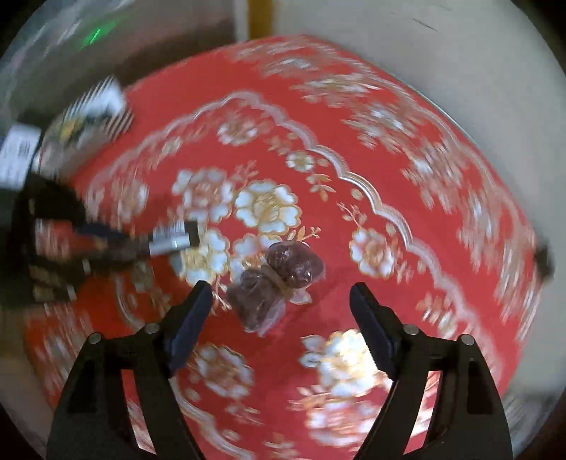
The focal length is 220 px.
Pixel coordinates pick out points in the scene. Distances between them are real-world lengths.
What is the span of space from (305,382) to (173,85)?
0.46 meters

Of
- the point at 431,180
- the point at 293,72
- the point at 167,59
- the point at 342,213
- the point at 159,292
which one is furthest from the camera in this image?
the point at 167,59

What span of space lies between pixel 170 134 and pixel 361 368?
33.1 cm

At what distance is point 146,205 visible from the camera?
0.20 metres

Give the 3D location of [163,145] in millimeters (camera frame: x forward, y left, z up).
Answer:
(228, 146, 108)

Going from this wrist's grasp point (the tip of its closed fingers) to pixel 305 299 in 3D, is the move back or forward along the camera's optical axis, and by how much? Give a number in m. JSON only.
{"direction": "forward", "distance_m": 0.040}

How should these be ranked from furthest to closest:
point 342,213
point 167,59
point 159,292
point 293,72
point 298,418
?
point 167,59 > point 293,72 > point 342,213 > point 159,292 > point 298,418

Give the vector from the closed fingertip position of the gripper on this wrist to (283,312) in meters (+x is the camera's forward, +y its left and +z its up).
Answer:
(0.035, -0.002, -0.027)

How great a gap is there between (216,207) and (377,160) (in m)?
0.19

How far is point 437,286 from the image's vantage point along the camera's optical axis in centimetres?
17.3

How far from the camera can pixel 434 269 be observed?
0.591 ft

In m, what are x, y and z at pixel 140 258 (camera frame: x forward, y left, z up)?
(0.174, 0.132, -0.025)

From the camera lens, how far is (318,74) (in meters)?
0.30

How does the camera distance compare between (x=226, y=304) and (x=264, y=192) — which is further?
(x=264, y=192)

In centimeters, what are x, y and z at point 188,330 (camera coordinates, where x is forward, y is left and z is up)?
(7.9, 3.9, -4.2)

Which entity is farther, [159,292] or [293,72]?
[293,72]

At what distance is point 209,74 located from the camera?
300 millimetres

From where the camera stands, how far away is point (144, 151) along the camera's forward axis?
0.23 metres

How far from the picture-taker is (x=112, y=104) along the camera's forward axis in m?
0.23

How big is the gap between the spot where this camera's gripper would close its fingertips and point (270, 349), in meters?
0.06

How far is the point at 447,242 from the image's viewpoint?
19.2cm

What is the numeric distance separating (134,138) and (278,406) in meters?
0.35

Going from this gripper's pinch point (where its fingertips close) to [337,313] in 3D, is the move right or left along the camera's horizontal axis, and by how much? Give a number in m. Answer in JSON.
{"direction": "right", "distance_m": 0.046}

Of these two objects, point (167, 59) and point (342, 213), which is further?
point (167, 59)

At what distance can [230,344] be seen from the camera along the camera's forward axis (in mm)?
153

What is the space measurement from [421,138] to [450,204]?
0.373 feet

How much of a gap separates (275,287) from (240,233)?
6.7 cm
